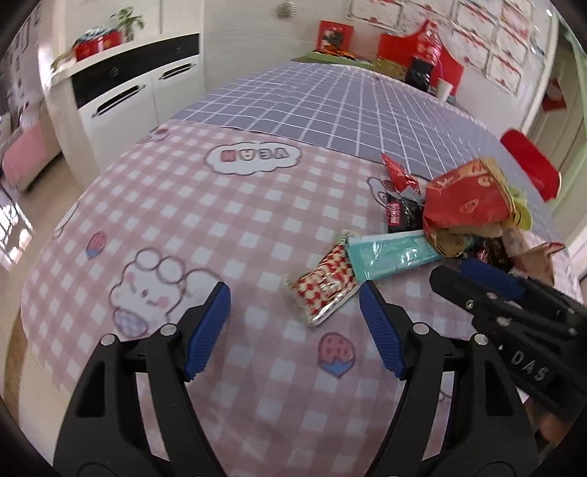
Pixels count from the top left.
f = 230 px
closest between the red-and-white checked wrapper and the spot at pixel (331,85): The red-and-white checked wrapper
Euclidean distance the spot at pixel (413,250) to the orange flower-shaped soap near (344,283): Not found
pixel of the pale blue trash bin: No pale blue trash bin in this image
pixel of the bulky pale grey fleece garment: Not in view
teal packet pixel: (389,255)
